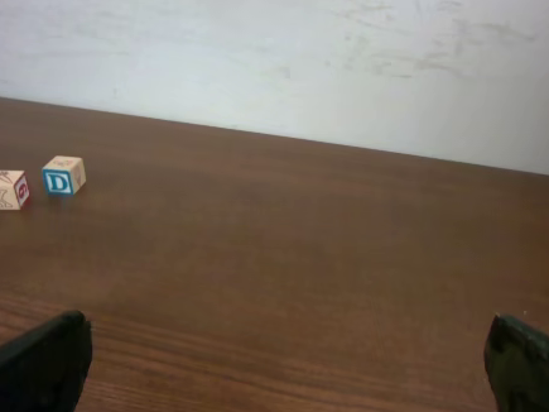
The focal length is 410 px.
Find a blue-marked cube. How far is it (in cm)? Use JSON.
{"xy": [64, 171], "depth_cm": 42.3}
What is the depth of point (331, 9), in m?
0.539
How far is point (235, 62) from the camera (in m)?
0.593
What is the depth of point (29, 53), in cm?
62.9
